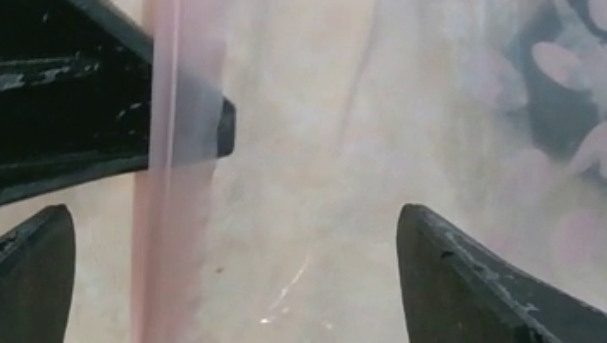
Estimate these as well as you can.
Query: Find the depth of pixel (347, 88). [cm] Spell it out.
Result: Forty-five centimetres
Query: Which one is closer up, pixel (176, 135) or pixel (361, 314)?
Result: Pixel (176, 135)
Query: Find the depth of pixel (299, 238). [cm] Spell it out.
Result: Forty-two centimetres
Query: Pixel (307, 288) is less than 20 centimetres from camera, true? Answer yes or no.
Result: No
